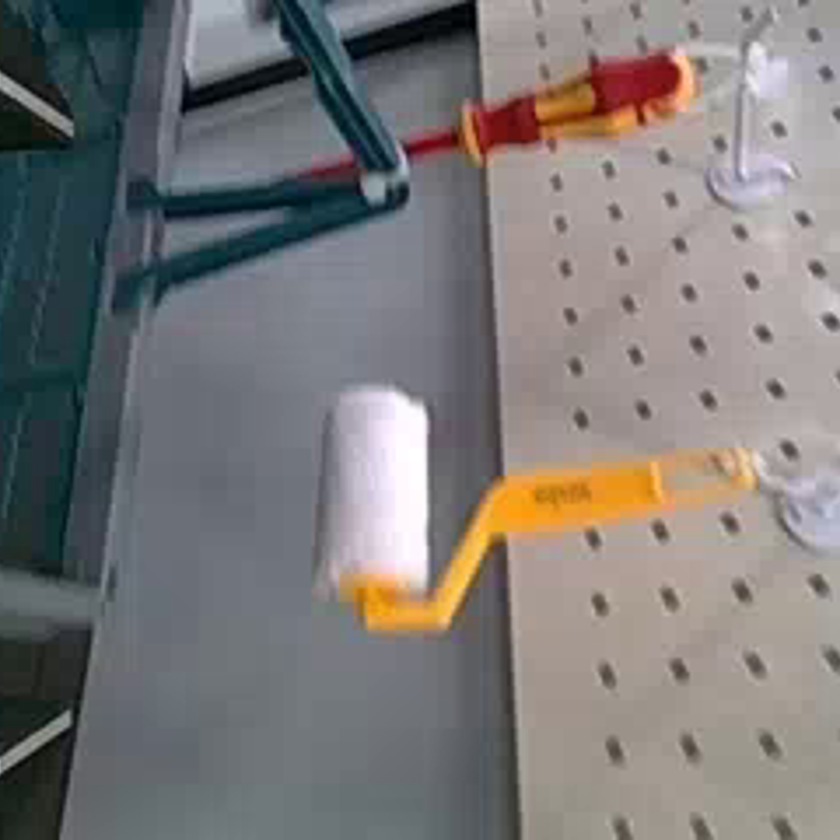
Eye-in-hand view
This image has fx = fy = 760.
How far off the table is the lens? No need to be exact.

0.36 m.

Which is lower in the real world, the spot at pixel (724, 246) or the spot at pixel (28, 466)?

The spot at pixel (724, 246).

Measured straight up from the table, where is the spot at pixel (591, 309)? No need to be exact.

0.03 m.

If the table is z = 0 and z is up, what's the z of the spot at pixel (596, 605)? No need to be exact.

0.03 m.

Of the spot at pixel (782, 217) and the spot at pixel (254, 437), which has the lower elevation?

The spot at pixel (254, 437).

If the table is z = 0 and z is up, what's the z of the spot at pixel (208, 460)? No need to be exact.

0.00 m.

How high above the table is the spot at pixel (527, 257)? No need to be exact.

0.03 m.

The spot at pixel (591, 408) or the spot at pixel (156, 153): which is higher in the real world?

The spot at pixel (156, 153).

